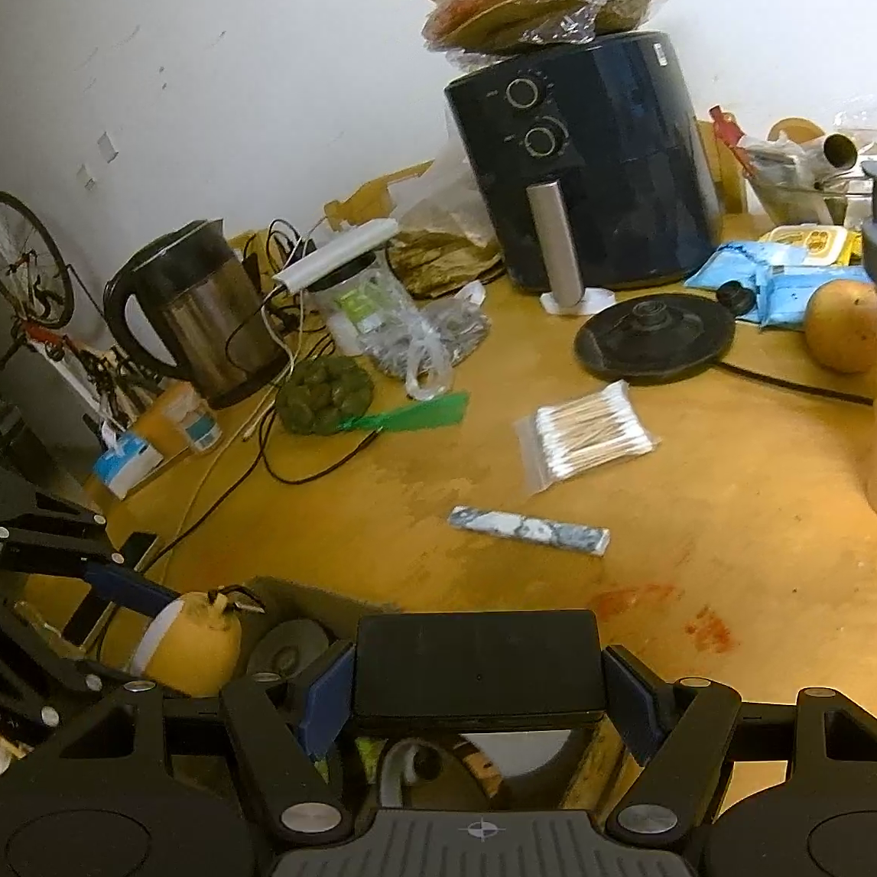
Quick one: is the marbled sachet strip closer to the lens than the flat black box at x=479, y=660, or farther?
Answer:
Farther.
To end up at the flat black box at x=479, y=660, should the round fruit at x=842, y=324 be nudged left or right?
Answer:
Left.
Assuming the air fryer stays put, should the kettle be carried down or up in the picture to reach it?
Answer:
Up.
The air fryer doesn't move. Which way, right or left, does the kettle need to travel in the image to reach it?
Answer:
Right.
